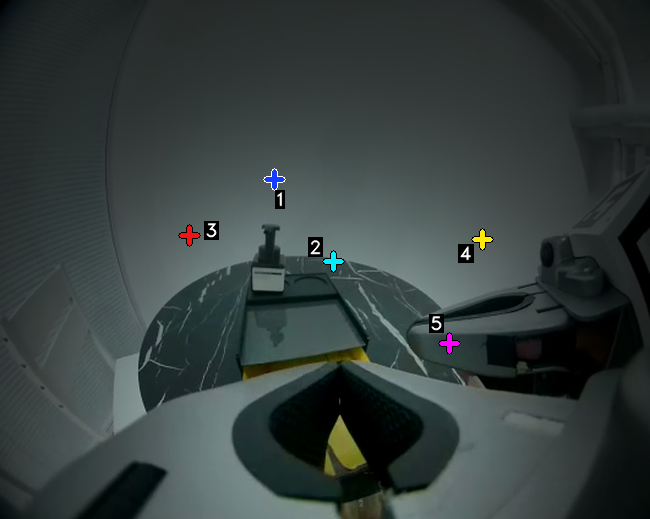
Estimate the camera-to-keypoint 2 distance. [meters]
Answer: 0.842 metres
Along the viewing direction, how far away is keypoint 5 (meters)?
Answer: 0.083 metres
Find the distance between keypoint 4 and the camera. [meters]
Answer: 0.806 metres
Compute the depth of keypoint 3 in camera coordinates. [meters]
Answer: 0.828 metres
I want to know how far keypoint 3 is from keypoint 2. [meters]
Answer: 0.735 metres
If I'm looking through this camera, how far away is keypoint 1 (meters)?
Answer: 0.792 metres
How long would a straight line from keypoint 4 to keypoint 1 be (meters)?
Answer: 1.114 metres
